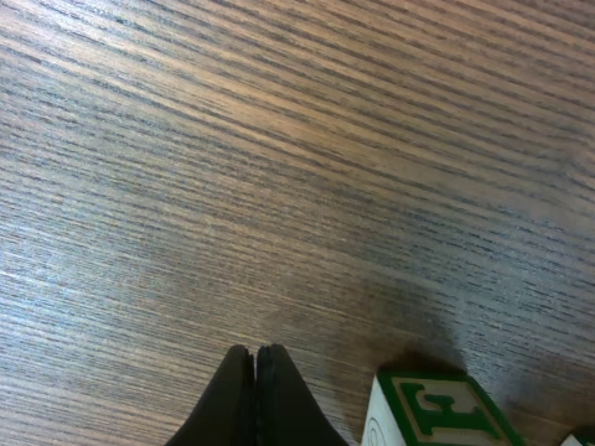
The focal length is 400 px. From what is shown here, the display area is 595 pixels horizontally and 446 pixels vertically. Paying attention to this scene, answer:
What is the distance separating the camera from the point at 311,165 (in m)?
0.101

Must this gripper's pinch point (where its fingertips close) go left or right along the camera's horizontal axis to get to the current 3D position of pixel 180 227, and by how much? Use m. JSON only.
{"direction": "left", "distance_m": 0.021}

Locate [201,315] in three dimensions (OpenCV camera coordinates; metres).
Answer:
(-0.027, 0.026, 0.111)

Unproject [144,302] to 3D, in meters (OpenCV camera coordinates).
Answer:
(-0.043, 0.022, 0.108)

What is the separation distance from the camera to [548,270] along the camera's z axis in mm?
115

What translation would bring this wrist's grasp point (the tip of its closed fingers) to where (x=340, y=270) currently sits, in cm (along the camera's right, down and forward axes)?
(2.1, -2.1, 1.5)

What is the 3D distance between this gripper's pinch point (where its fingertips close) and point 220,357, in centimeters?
2.5

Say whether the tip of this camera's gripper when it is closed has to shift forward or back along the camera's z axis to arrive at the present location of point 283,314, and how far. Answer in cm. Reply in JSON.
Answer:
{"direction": "forward", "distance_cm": 1.8}

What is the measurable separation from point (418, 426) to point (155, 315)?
74mm

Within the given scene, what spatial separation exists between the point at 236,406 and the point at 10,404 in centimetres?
9.7

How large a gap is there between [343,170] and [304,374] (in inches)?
2.39

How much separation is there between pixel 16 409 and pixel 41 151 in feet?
0.267

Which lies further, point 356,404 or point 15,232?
point 356,404

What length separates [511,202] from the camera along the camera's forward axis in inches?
4.26

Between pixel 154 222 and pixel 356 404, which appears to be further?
pixel 356 404

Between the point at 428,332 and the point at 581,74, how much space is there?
0.074m

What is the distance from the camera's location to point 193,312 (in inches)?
4.35

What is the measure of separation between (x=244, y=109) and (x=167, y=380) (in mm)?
81

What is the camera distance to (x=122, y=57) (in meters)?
0.091

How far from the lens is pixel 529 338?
0.120 m

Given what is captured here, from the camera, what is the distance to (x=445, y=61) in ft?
0.319

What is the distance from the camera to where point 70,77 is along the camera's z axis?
91 mm

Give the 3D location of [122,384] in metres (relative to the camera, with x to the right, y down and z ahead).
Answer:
(-0.053, 0.048, 0.115)

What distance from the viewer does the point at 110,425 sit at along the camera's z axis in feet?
0.391
